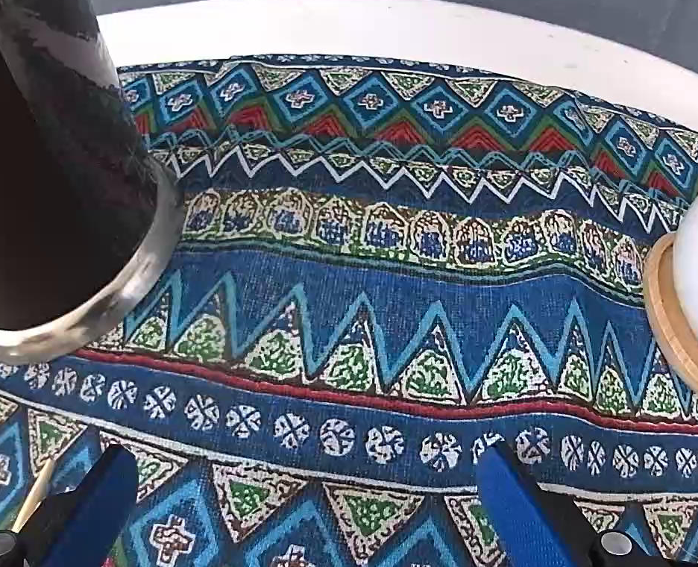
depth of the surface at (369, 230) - 17.4 cm
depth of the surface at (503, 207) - 18.0 cm
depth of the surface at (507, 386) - 13.5 cm
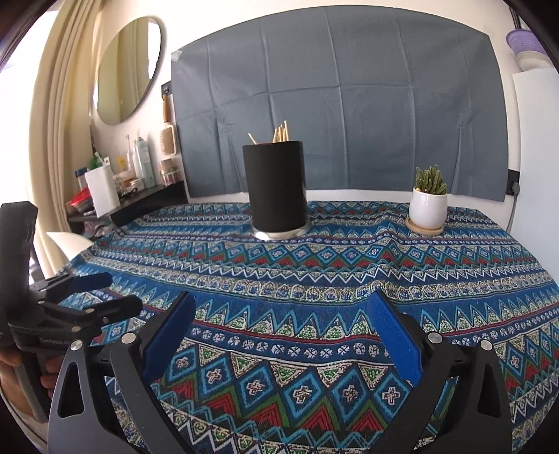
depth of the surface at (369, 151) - 52.9 cm
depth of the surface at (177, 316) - 8.6 cm
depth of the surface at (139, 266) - 32.4 cm
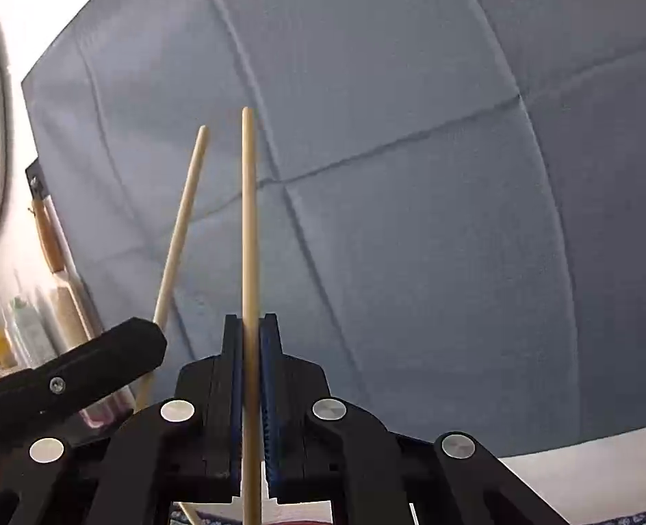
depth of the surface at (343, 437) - 7.6 cm
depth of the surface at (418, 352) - 35.3 cm
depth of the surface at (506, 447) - 34.6 cm
